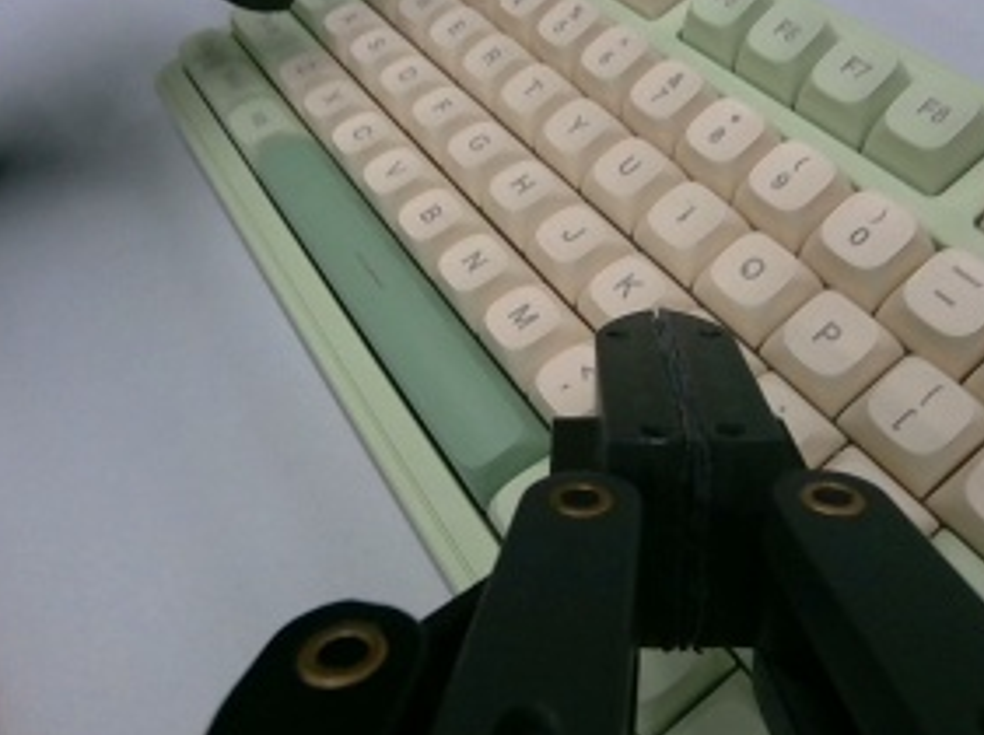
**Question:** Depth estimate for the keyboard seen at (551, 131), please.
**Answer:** The camera is 17 cm from the keyboard seen at (551, 131).

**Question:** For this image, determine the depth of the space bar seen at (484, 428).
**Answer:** Around 14 cm.

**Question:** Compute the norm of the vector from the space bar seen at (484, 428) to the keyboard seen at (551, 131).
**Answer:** About 7 cm apart.

